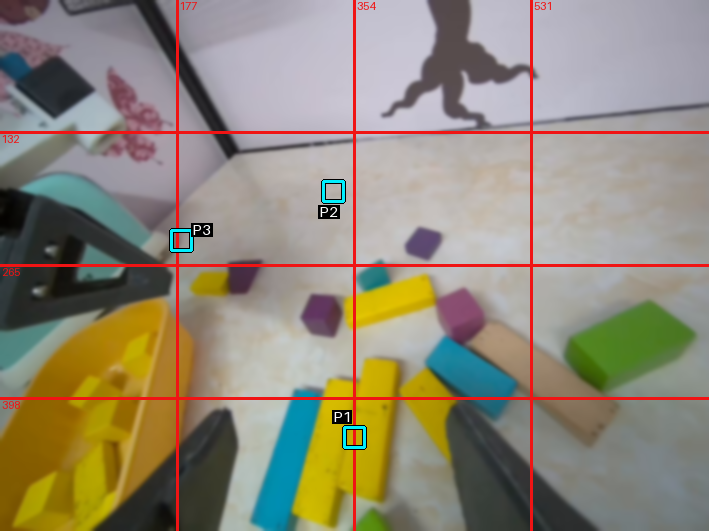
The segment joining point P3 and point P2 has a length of 30.7 centimetres.
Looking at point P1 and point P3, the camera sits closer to point P1.
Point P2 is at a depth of 49.9 centimetres.
